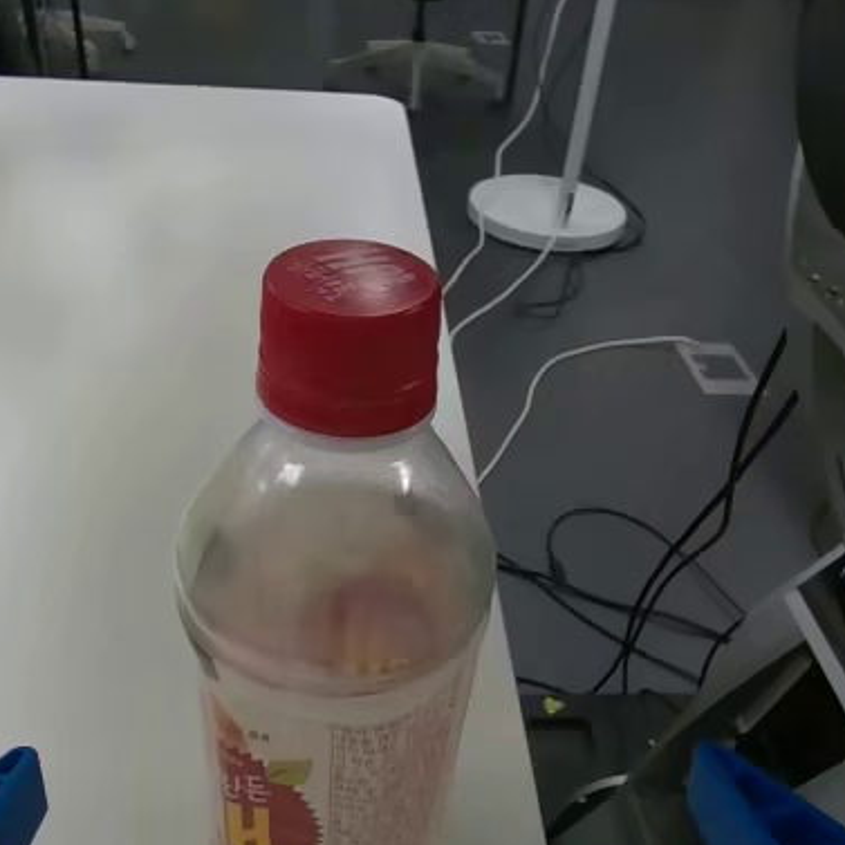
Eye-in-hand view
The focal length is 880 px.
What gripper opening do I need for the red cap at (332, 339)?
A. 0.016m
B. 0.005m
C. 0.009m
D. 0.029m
D
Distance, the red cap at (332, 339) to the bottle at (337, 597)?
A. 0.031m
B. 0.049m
B
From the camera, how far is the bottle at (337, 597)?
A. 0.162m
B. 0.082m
A
